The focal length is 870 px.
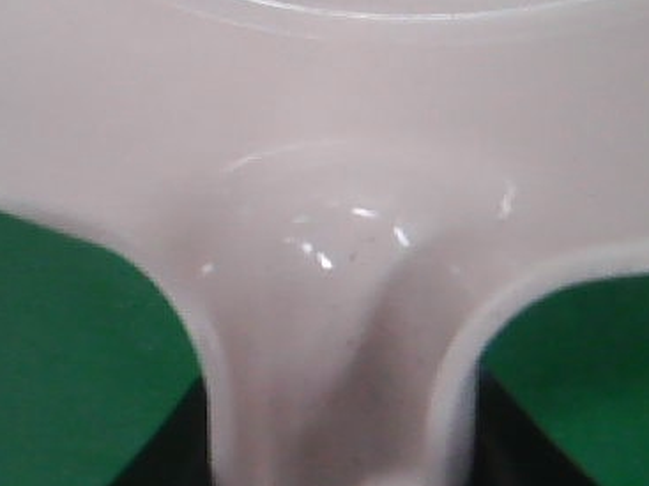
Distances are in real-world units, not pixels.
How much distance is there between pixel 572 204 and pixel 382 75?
3.6 centimetres

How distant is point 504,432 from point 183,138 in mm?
63

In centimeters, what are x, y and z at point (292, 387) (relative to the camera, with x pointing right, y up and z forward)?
(-0.4, -2.0, 12.0)

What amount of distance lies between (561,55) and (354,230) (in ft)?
0.13

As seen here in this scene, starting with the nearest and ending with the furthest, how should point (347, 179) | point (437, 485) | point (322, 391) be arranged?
1. point (437, 485)
2. point (322, 391)
3. point (347, 179)

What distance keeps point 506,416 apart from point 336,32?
66 millimetres

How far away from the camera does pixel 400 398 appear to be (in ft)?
0.39

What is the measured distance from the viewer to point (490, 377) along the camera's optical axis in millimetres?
117

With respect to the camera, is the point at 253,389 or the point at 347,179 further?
the point at 347,179

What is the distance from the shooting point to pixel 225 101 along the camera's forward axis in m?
0.13

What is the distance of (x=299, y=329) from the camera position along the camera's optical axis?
0.11 metres

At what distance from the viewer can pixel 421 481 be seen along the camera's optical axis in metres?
0.09

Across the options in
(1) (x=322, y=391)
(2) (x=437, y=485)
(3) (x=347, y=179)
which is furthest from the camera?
(3) (x=347, y=179)

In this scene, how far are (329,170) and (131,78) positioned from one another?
32 millimetres

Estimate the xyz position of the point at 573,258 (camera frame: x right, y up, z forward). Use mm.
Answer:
(33, -2, 114)

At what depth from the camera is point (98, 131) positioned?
0.12 metres

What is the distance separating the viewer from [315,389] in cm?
10.9

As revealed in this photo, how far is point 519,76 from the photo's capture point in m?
0.13

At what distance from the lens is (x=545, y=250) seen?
0.11 meters

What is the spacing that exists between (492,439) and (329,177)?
5.1 centimetres

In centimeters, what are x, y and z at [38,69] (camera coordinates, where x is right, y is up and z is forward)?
(-3.9, 2.3, 11.8)

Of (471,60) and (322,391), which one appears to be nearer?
(322,391)
